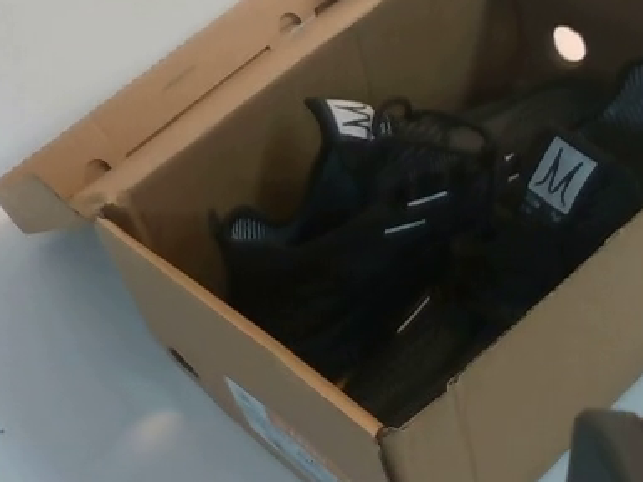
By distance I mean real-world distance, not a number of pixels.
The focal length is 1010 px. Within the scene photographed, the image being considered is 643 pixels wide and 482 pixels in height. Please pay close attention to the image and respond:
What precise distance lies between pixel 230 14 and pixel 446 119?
238 mm

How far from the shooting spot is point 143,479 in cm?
53.9

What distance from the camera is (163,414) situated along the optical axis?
56.6 centimetres

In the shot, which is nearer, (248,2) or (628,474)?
(628,474)

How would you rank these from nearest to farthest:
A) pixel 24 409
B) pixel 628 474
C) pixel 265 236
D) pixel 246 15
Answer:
pixel 628 474 < pixel 265 236 < pixel 24 409 < pixel 246 15

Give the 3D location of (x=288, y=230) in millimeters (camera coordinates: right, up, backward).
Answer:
(-17, 6, -524)

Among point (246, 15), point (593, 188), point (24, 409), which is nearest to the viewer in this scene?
point (593, 188)

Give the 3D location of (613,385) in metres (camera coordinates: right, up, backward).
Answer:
(0.139, -0.070, -0.496)

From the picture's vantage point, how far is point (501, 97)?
682 mm

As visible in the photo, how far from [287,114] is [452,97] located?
0.136 metres

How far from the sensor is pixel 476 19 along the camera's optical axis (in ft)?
2.081

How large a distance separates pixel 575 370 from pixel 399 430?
0.376 ft

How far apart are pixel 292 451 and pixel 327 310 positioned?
7.9 cm

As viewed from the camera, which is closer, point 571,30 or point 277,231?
point 277,231

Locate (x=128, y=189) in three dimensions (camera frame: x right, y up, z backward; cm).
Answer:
(-9.9, 2.6, -51.4)

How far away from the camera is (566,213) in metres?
0.474

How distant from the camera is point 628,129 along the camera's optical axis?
54.2 cm

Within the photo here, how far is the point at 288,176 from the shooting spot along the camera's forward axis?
1.912 ft

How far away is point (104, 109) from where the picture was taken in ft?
2.305

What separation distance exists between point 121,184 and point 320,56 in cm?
13.2

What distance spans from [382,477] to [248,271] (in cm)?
14.3

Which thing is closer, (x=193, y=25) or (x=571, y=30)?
(x=571, y=30)

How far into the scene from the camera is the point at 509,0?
0.642 meters
